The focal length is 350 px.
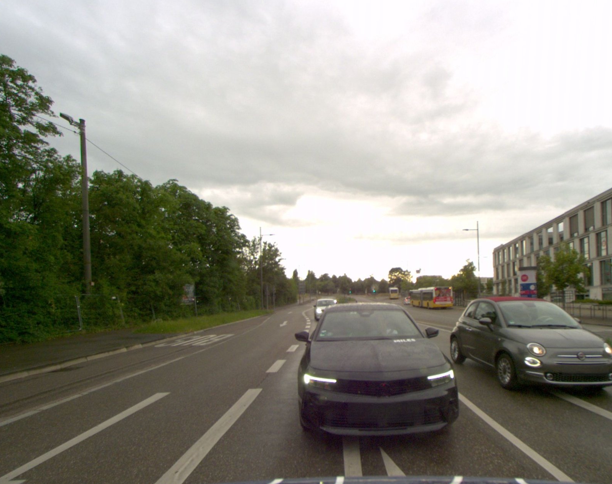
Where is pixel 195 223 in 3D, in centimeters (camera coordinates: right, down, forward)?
(-1010, -139, 3490)

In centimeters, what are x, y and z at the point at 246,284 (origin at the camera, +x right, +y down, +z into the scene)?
(-758, 598, 4777)

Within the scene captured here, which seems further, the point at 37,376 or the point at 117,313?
the point at 117,313

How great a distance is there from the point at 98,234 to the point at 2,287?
31.7 ft

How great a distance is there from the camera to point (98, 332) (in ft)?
62.3

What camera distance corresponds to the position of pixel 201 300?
34632mm

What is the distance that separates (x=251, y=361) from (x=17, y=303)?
37.3 feet

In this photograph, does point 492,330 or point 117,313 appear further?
point 117,313

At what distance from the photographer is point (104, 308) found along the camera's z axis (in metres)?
20.6

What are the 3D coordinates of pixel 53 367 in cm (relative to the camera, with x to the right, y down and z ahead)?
(-679, 348, 984)

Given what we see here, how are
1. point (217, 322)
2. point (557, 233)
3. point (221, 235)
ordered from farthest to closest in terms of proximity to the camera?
1. point (557, 233)
2. point (221, 235)
3. point (217, 322)

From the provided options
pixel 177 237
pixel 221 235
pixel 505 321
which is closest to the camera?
pixel 505 321

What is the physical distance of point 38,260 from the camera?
686 inches

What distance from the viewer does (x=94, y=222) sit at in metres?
23.6

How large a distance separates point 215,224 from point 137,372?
30.3m

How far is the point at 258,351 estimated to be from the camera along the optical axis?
1135cm

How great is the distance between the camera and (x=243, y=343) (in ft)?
46.5

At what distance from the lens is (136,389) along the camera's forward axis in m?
7.23

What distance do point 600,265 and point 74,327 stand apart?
2289 inches

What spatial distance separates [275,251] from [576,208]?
48052mm

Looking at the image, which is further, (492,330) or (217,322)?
(217,322)

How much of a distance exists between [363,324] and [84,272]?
2469 cm

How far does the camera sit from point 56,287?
54.3 feet
